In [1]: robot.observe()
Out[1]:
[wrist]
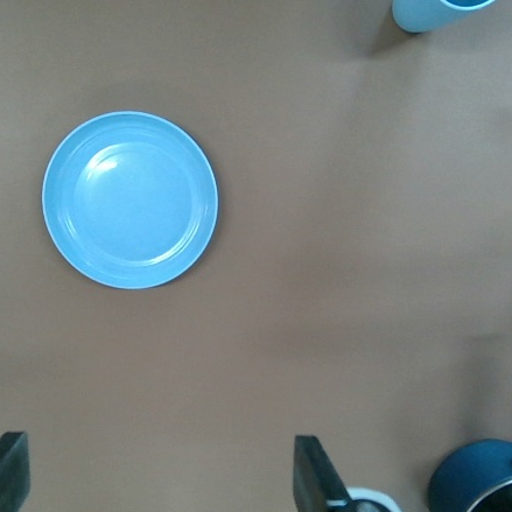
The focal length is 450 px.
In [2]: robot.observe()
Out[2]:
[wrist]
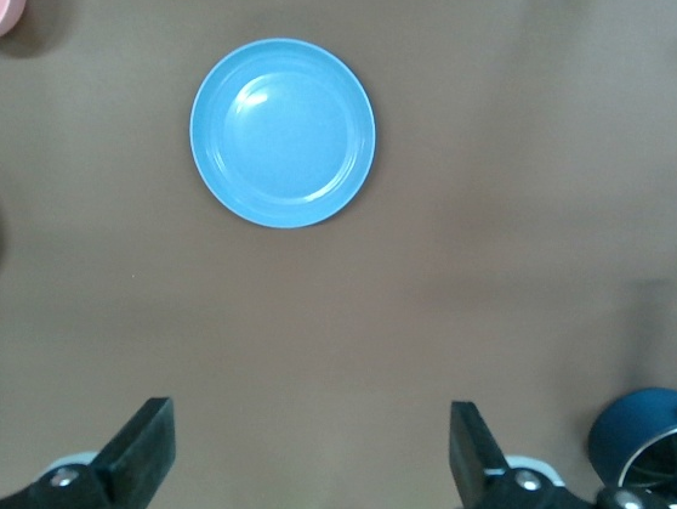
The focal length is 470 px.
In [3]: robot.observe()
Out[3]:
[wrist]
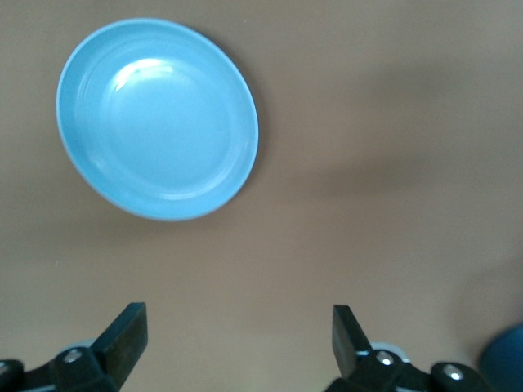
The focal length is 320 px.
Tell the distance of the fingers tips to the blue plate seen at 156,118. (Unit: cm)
23.4

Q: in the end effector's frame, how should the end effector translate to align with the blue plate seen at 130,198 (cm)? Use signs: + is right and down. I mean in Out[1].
-6.1, -11.3

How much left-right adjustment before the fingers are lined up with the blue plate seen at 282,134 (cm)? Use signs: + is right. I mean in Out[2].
-5.8

